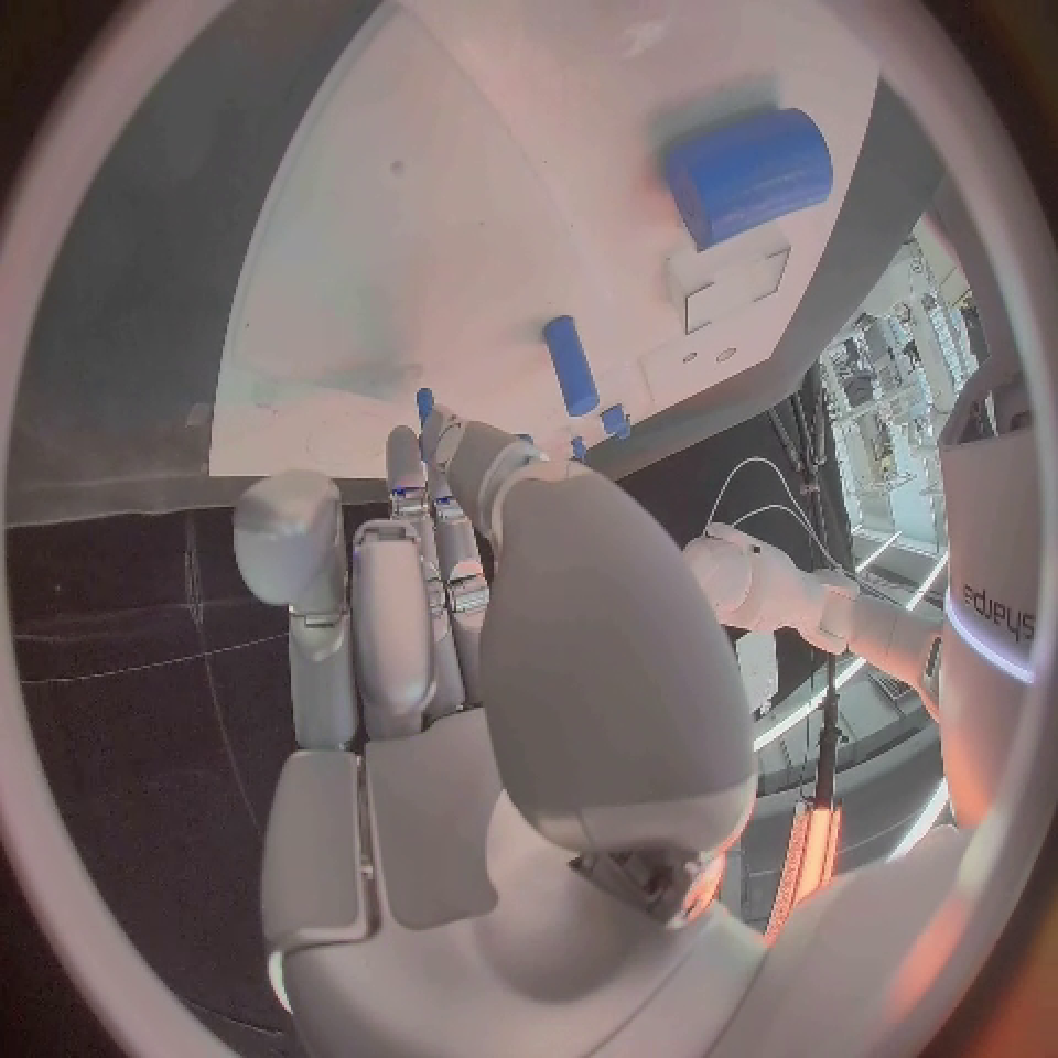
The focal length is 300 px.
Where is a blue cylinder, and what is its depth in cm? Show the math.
Location: (571, 364)
Opposite edges: (556, 318), (586, 412)
Size in pixels = √((586 - 556)² + (412 - 318)²) = 99 px
Actual size ≈ 4.2 cm
Depth = focal length × actual size / size in pixels = 300 × 4.2 / 99 = 12.7 cm
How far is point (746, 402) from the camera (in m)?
0.444
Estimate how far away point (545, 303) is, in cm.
13.3
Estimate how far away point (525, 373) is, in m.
0.187
